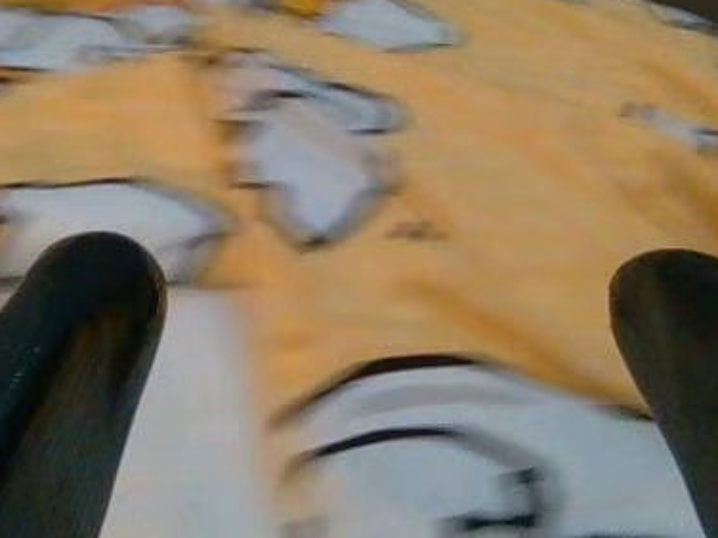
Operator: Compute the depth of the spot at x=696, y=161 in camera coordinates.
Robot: 431 mm
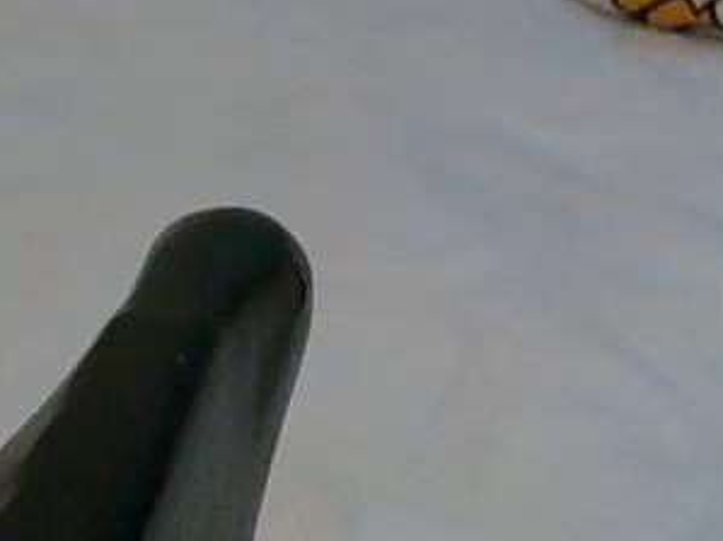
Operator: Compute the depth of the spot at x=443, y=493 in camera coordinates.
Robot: 321 mm
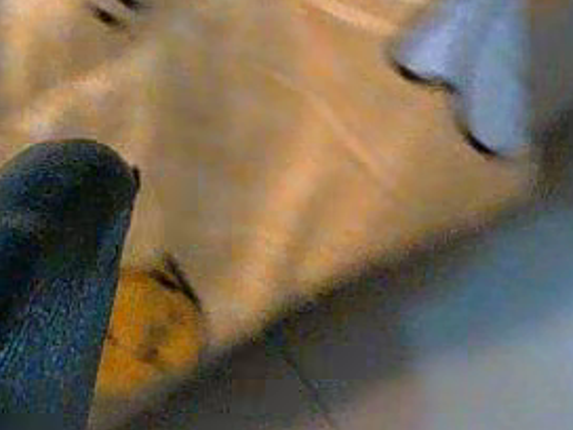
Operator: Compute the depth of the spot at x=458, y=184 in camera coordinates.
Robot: 476 mm
